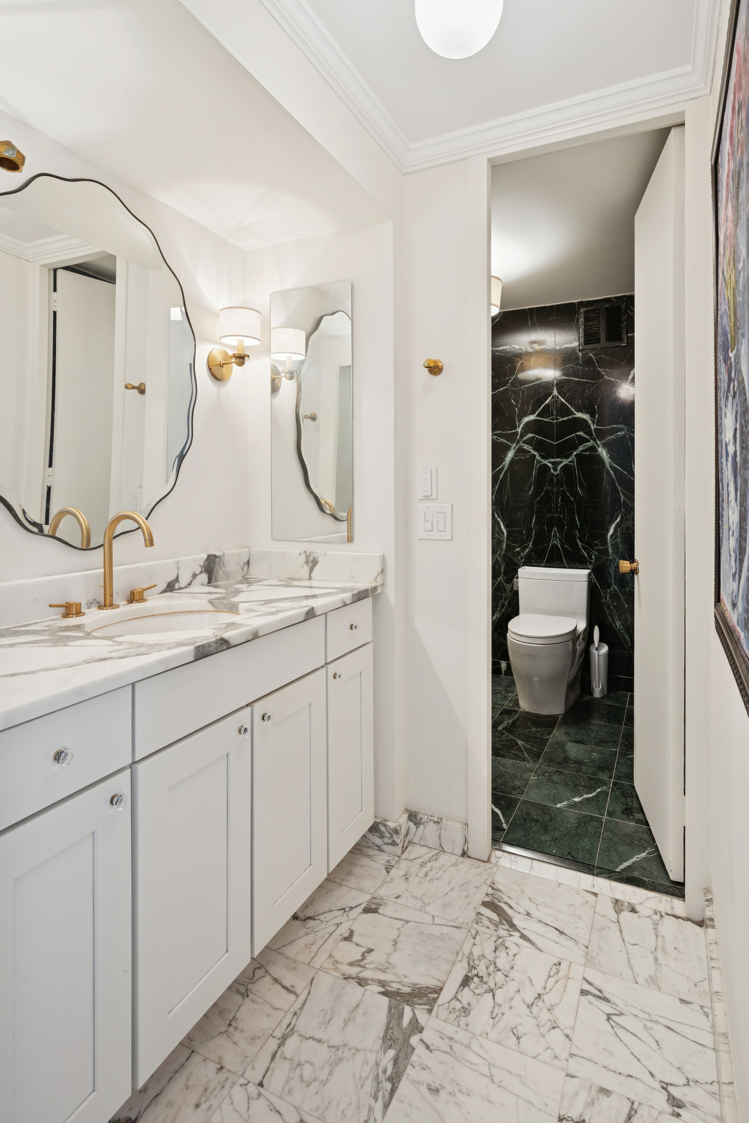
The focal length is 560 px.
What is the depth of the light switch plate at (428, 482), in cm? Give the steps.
Edges: (426, 466), (427, 499)
Physical span ~ 11.6 cm
Span in the image = sqrt((427 - 426)**2 + (499 - 466)**2) = 33 px
Depth = focal length * physical span / span in the image = 560 * 11.6 / 33 = 196.8 cm
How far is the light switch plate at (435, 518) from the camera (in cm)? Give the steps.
Edges: (435, 502), (435, 539)
Physical span ~ 13.0 cm
Span in the image = 539 - 502 = 37 px
Depth = focal length * physical span / span in the image = 560 * 13.0 / 37 = 196.8 cm
